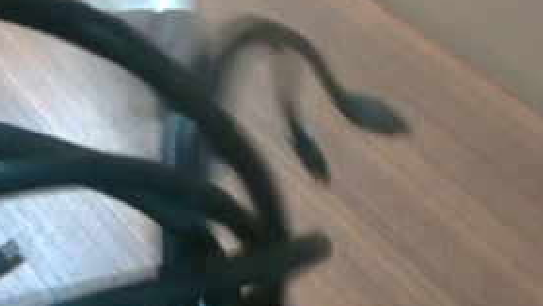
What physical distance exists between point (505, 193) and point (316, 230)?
177 mm

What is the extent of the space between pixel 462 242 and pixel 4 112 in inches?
16.36

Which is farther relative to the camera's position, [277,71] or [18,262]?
[277,71]

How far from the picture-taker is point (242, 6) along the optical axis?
2.255 ft

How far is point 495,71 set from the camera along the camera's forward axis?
666mm

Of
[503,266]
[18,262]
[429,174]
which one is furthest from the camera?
[429,174]

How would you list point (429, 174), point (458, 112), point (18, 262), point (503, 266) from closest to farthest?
point (18, 262) → point (503, 266) → point (429, 174) → point (458, 112)

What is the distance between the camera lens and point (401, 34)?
68.9 centimetres

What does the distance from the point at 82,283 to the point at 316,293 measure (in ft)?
0.579

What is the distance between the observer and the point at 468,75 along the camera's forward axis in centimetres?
66.1

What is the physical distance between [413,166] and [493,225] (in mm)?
82

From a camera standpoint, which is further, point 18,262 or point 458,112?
point 458,112

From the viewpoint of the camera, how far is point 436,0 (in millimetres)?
671

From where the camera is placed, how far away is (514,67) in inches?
25.48

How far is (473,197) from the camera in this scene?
56.6 centimetres

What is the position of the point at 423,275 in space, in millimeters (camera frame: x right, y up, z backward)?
(118, -95, -513)

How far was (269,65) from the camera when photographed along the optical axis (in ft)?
2.089

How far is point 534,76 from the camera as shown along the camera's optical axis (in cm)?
64.0

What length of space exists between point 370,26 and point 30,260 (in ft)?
1.393

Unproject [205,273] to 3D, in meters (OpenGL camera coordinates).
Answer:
(-0.010, -0.017, -0.091)

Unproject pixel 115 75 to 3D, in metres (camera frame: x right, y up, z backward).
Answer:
(-0.152, 0.076, -0.604)

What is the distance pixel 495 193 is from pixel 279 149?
193mm

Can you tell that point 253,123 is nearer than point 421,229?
No
